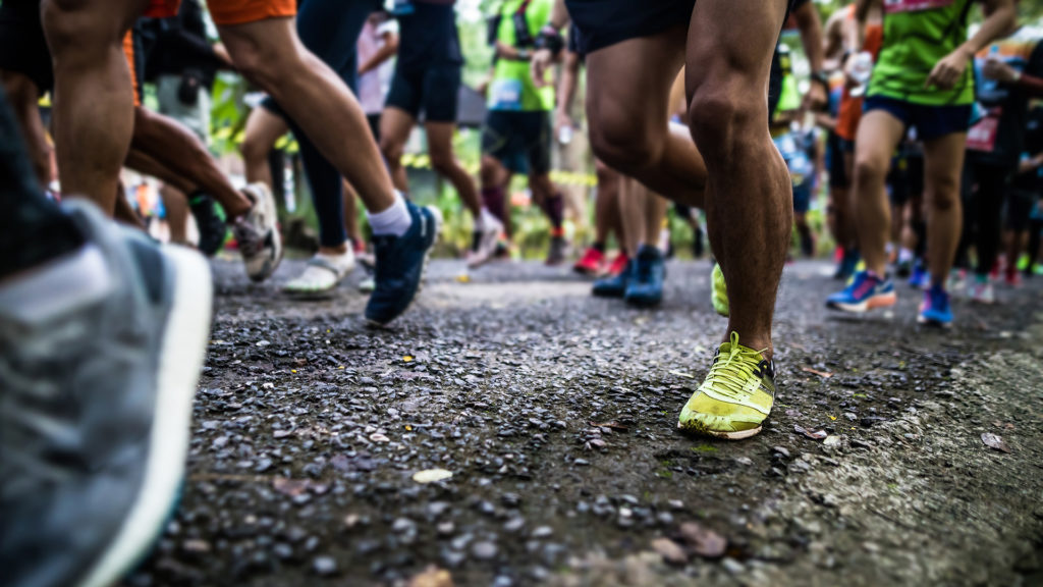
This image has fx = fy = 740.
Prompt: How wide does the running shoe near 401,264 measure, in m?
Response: Approximately 0.12 m

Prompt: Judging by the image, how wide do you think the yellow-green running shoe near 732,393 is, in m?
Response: Approximately 0.11 m

